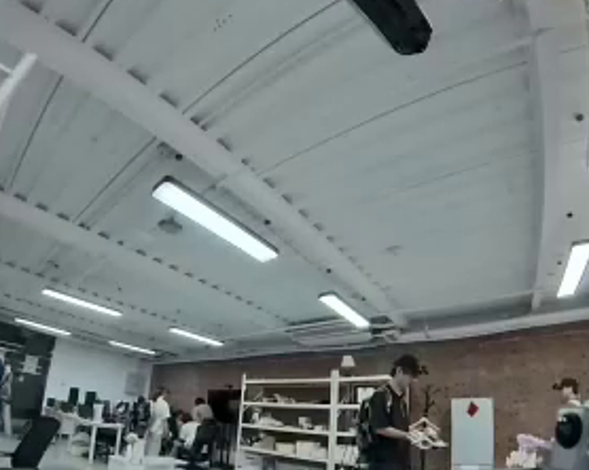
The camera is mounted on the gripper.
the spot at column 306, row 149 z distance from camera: 93.6 inches
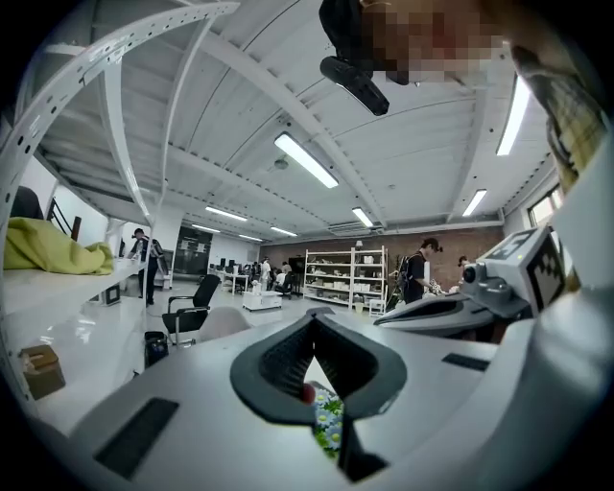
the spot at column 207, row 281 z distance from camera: 63.9 inches
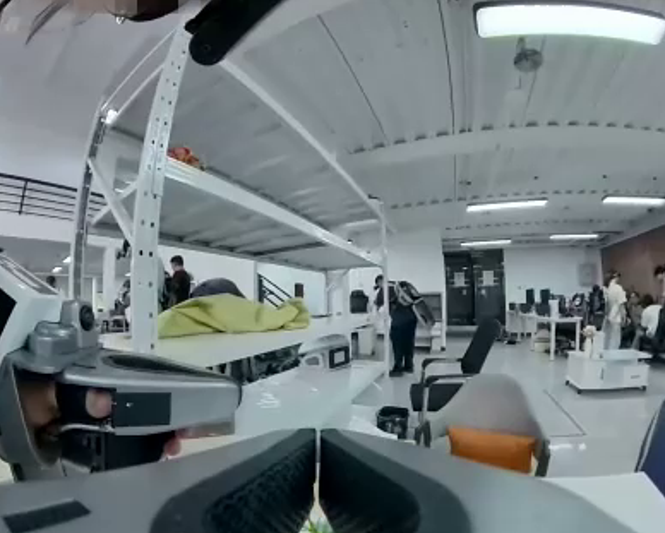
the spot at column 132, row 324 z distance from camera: 15.9 inches
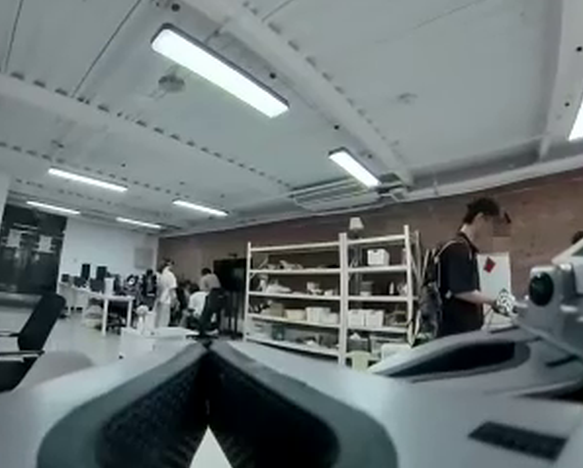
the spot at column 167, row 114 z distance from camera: 113.3 inches
